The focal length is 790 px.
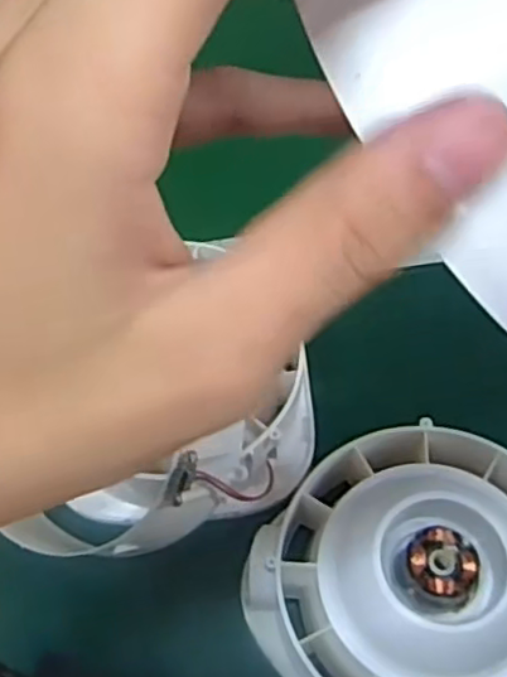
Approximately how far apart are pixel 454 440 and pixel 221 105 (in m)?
0.23

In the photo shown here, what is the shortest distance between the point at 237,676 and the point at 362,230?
11.16 inches

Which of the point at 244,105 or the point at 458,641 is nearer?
the point at 244,105

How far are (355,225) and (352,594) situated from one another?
0.763 ft

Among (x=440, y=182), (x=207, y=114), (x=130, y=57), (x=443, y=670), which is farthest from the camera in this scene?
(x=443, y=670)

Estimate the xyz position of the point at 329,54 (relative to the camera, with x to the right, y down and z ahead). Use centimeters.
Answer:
(1.3, -4.9, 13.9)

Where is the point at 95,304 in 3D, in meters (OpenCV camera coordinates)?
(-0.024, -0.005, 0.120)

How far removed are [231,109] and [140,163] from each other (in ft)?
0.20

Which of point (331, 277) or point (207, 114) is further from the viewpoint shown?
point (207, 114)

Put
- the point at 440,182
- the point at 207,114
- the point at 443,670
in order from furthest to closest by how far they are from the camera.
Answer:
the point at 443,670 > the point at 207,114 > the point at 440,182

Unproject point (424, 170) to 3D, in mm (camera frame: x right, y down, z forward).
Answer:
(26, -25, 121)

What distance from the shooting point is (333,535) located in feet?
1.08

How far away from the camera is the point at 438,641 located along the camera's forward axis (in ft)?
1.01

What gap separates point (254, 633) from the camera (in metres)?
0.36

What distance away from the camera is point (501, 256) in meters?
0.14

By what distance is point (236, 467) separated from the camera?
0.35m

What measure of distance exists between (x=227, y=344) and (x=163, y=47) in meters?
0.04

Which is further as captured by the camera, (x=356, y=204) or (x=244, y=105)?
(x=244, y=105)

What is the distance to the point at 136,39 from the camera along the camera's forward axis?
102mm

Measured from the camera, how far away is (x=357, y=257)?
12.3 centimetres

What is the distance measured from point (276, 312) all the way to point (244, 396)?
1.6 centimetres

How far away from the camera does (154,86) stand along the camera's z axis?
106 mm

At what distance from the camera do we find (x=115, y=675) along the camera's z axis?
35.2 centimetres
